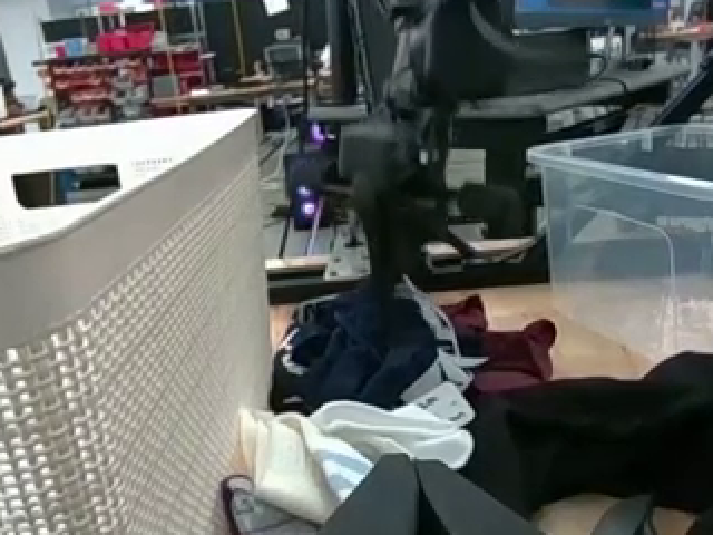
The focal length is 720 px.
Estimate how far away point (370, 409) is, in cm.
38.4
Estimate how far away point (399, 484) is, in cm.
9.4
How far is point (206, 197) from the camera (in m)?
0.334
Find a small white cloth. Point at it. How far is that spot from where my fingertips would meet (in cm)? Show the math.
Where the fingertips would meet: at (414, 487), depth: about 11.0 cm
Small white cloth: at (313, 455), depth: about 34.8 cm
Ahead = object depth - fingertip depth = 34.8 - 11.0 = 23.8 cm
Right of the fingertips: about -2.7 cm
Down from the fingertips: about 2.7 cm
Total distance = sqrt(ahead^2 + right^2 + down^2) = sqrt(23.8^2 + (-2.7)^2 + 2.7^2) = 24.1 cm
